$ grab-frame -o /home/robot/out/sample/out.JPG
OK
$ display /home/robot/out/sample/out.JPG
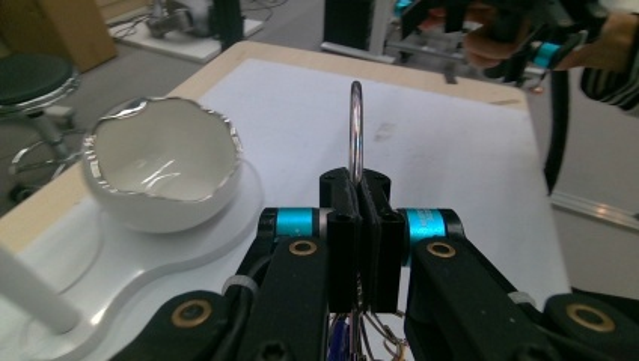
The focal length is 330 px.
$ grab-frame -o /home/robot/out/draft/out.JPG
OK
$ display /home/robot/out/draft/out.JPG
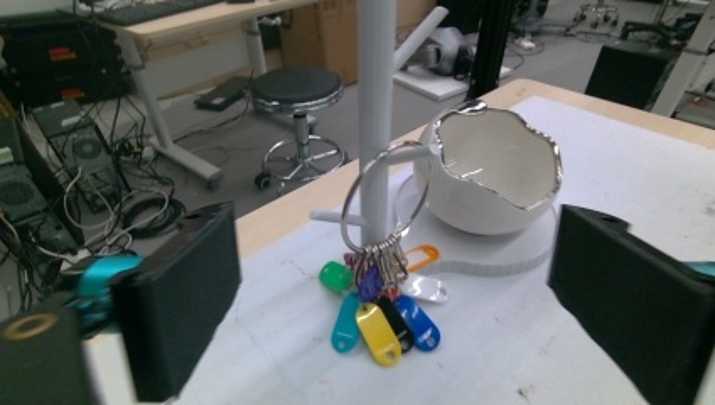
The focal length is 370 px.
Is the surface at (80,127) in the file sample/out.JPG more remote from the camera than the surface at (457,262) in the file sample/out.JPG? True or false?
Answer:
True.
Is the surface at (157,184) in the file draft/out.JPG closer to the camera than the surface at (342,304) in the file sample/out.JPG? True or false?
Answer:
False.
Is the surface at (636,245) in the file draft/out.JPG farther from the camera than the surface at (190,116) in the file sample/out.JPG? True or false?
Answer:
False.
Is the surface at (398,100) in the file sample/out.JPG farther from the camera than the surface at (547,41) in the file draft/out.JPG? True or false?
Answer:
False.
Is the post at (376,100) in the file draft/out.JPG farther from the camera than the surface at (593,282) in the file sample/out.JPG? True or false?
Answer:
False.
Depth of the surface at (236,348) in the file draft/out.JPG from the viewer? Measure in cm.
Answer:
27.8 cm.
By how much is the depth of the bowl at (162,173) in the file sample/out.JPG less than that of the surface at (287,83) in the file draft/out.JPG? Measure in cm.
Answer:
87.2 cm.
